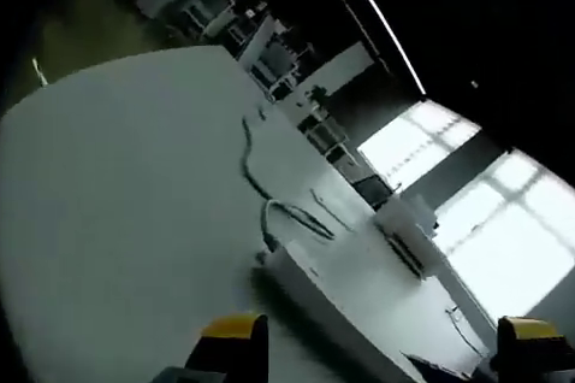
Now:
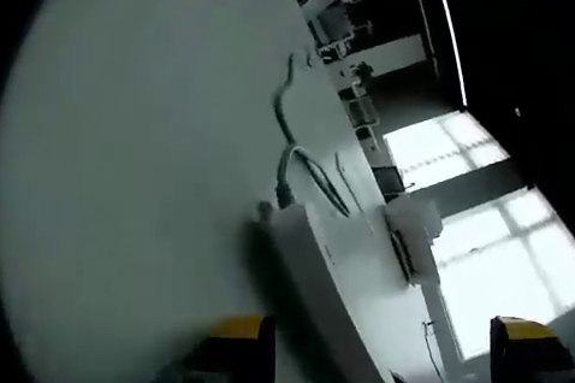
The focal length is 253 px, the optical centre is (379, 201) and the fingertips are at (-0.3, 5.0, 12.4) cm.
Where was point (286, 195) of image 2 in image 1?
[273, 241]
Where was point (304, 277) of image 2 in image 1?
[306, 301]
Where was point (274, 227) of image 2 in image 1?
[271, 267]
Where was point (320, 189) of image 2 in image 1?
[303, 225]
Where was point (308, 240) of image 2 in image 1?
[299, 271]
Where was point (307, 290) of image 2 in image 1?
[312, 311]
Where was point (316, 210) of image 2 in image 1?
[302, 244]
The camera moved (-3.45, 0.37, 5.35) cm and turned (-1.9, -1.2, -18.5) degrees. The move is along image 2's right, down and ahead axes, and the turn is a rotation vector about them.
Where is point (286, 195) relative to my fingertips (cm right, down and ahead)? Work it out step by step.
Same point in image 1: (273, 241)
Lens distortion: too large to triangulate
Depth by eye ≈ 16.5 cm
Right of the camera ≈ -6.3 cm
Down from the camera ≈ -0.4 cm
From the fingertips = (right, down, depth) - fingertips = (-6.3, -0.4, 16.5) - (-0.3, 5.0, 12.4) = (-6.0, -5.4, 4.1) cm
Would closing now pinch that exact spot? no
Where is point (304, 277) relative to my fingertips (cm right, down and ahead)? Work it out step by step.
Same point in image 1: (306, 301)
Lens distortion: too large to triangulate
Depth by eye ≈ 14.0 cm
Right of the camera ≈ -4.4 cm
Down from the camera ≈ 4.5 cm
From the fingertips = (right, down, depth) - fingertips = (-4.4, 4.5, 14.0) - (-0.3, 5.0, 12.4) = (-4.1, -0.5, 1.6) cm
Would closing now pinch that exact spot? no
